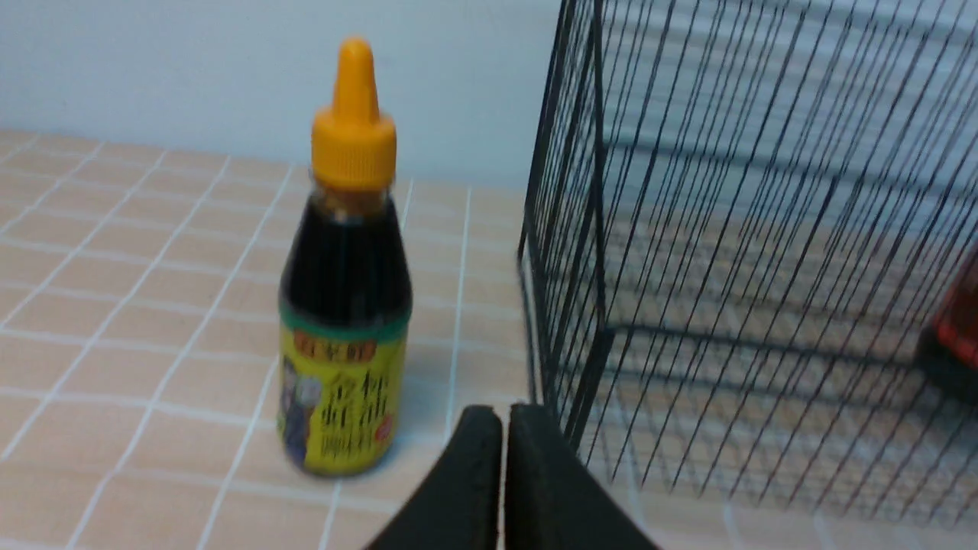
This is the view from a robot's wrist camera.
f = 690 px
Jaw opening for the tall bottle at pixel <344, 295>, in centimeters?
Probably around 4.6 cm.
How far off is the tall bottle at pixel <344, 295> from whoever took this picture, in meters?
It's roughly 0.270 m from the lens.
